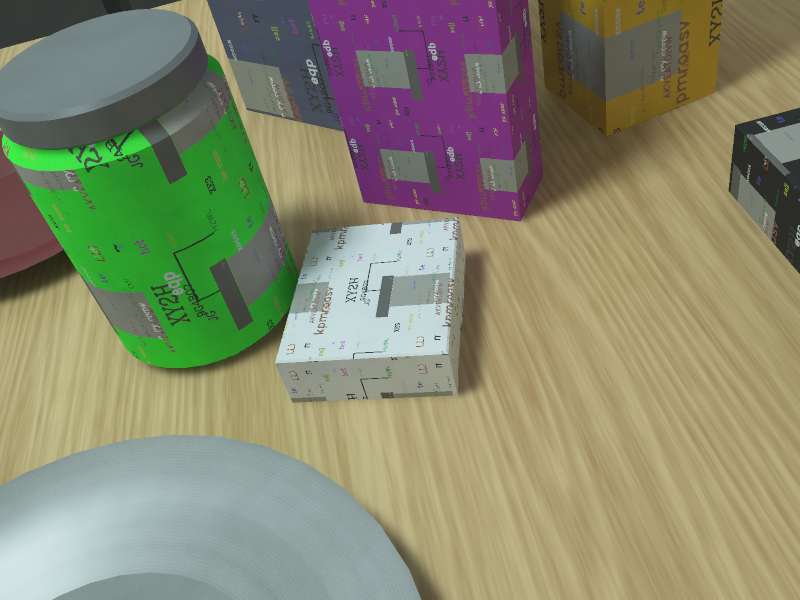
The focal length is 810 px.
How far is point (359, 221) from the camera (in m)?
0.420
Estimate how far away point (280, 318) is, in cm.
36.7
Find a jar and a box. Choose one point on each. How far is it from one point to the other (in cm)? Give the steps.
Jar: pixel (149, 184), depth ~ 29.4 cm
Box: pixel (376, 313), depth ~ 32.9 cm
Difference in the image plane ~ 9.4 cm
Depth difference = 32.9 - 29.4 = 3.5 cm
Distance = sqrt(difference in the image plane**2 + depth difference**2) = sqrt(9.4**2 + 3.5**2) = 10.0 cm
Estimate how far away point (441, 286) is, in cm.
33.3
